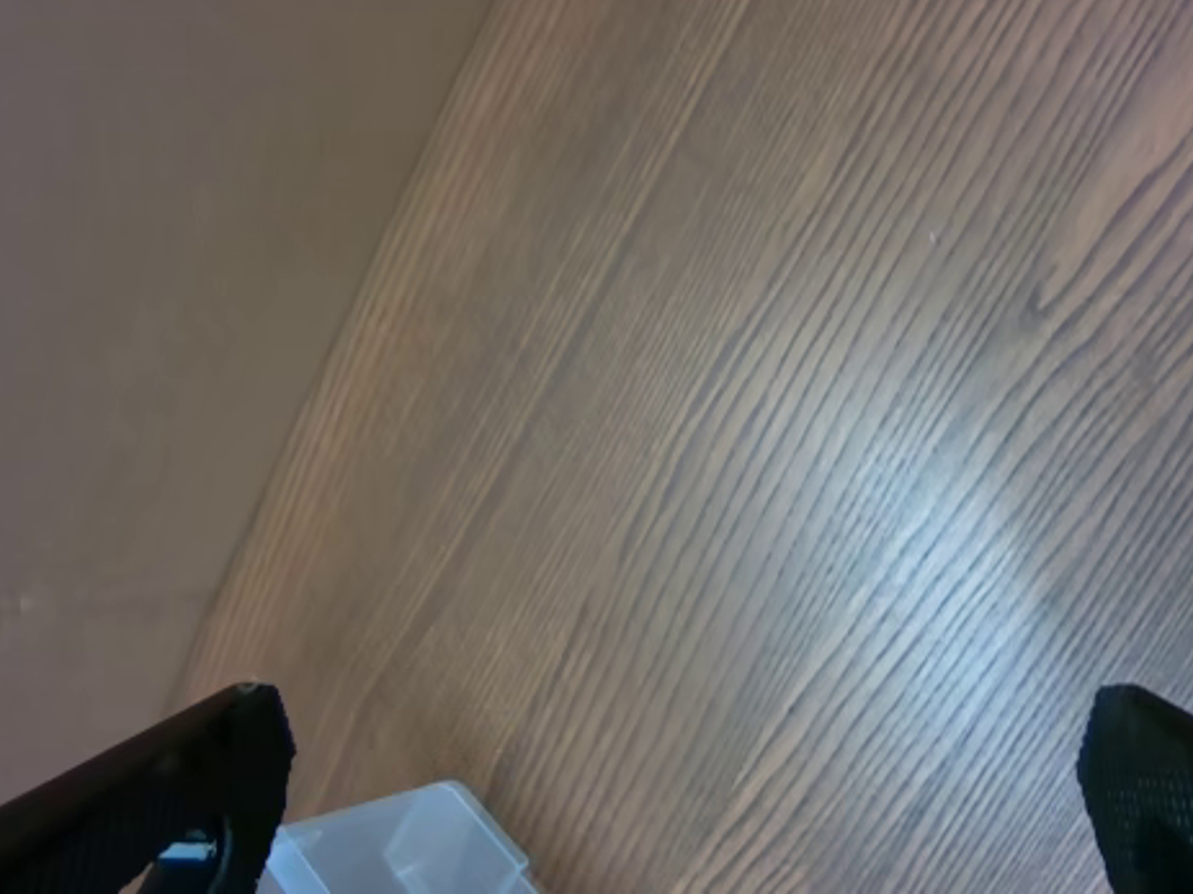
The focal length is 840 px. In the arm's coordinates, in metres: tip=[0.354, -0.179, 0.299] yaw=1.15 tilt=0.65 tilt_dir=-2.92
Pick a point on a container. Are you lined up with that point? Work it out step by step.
Container: pixel (385, 851)
Spot straight below the gripper: (965, 555)
Offset right in the picture ≈ -0.283 m
Offset up in the picture ≈ -0.159 m
Picture right, in the arm's axes = (cos(yaw), sin(yaw)) = (cos(1.15), sin(1.15)) = (0.408, 0.913)
Picture up, in the arm's axes = (-sin(yaw), cos(yaw)) = (-0.913, 0.408)
Move = offset right · picture right + offset up · picture up = -0.283 · (0.408, 0.913) + (-0.159) · (-0.913, 0.408) = (0.030, -0.323) m
New position = tip + move = (0.354, -0.179) + (0.030, -0.323) = (0.384, -0.502) m
Length of the move = √(0.030² + (-0.323)²) = 0.324 m
Lined up (within 0.02 m)? 0.324 ≥ 0.02, so no
